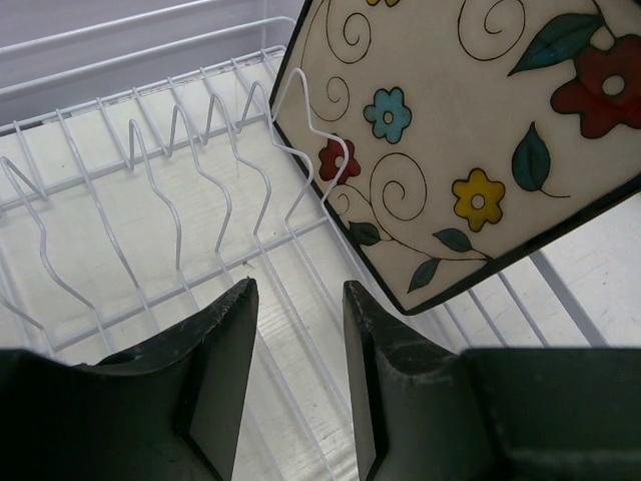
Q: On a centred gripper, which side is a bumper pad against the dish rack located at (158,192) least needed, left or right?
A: right
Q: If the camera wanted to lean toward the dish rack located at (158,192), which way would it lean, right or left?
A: left
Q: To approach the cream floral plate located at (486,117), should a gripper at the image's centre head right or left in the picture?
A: right
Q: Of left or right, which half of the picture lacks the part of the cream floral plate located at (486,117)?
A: left
